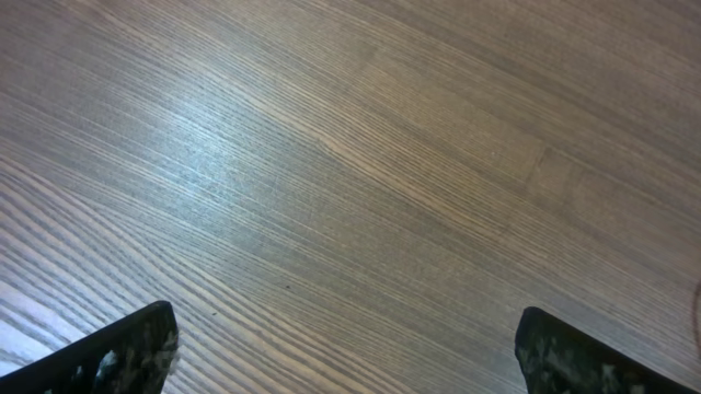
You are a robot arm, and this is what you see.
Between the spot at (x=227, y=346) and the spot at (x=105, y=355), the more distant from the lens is the spot at (x=227, y=346).
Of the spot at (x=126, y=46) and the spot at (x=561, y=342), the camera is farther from the spot at (x=126, y=46).
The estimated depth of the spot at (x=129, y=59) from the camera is 27.8 centimetres.
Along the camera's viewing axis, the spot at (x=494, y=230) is 28.1 centimetres out.
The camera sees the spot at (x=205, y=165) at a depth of 26.9 centimetres.
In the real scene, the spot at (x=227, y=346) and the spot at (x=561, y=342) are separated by 22.9 centimetres, point to point.
